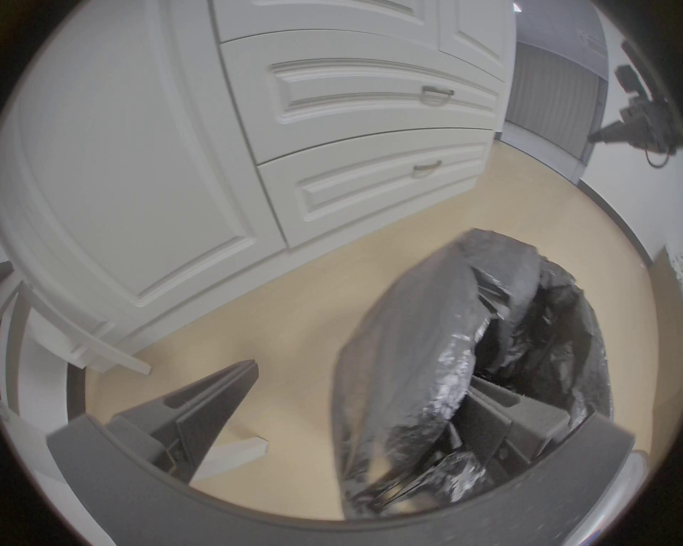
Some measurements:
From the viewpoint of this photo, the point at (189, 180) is 0.199 metres away.
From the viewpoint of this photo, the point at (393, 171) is 0.379 metres away.
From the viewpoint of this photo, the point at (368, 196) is 0.396 metres away.
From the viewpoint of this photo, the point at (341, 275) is 0.435 metres away.
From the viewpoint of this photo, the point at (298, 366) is 0.318 metres away.
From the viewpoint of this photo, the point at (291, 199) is 0.313 metres away.
